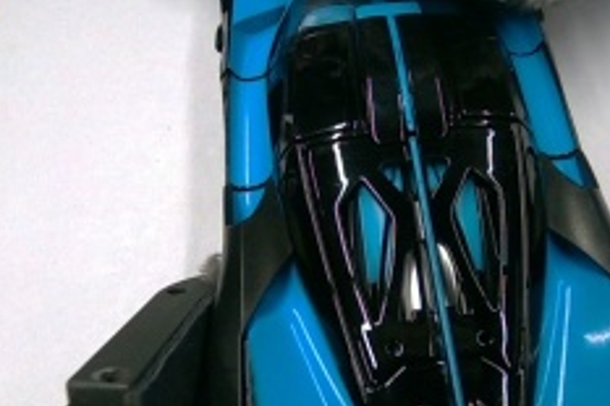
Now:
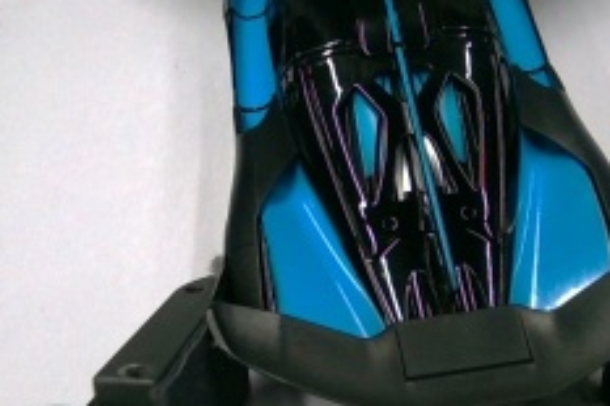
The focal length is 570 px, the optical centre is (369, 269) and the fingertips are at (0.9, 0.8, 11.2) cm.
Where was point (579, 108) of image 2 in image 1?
out of view
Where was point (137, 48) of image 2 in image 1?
[129, 101]
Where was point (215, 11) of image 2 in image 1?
[213, 68]
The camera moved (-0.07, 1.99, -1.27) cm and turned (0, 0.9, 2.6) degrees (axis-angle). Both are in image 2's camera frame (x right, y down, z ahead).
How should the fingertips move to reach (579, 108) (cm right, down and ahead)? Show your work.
In image 1: out of view, so can't triangulate
Depth ≈ 13.0 cm
Right of the camera = (x - centre x) * depth / focal length = (579 - 369) * 13.0 / 570 = 4.8 cm
Down from the camera = (y - centre y) * depth / focal length = (108 - 269) * 13.0 / 570 = -3.7 cm
From the fingertips = (right, down, depth) - fingertips = (4.8, -3.7, 13.0) - (0.9, 0.8, 11.2) = (3.9, -4.5, 1.8) cm
Between the fingers? no
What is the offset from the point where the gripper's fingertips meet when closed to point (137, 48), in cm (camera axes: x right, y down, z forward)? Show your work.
In image 1: (129, 101)
Lens distortion: small
With the camera's turn undone = (129, 101) rotated by (0, -0.9, -2.6) degrees = (111, 111)
Disparity in y = 111 - 48 = 63 px
Pixels from centre = 111 - 269 = -158 px
Depth = (focal length * move down - pixels from centre * move ahead) / disparity = (570 * 1.99 - (-158) * (-1.27)) / 63 = (1134.3 - 200.66) / 63 = 933.64 / 63 = 14.8 cm
Right of the camera = (x - centre x) * depth / focal length = (137 - 369) * 14.8 / 570 = -6.0 cm
Down from the camera = (y - centre y) * depth / focal length = (48 - 269) * 14.8 / 570 = -5.7 cm
From the fingertips = (right, down, depth) - fingertips = (-6.0, -5.7, 14.8) - (0.9, 0.8, 11.2) = (-6.9, -6.5, 3.6) cm
Between the fingers? no
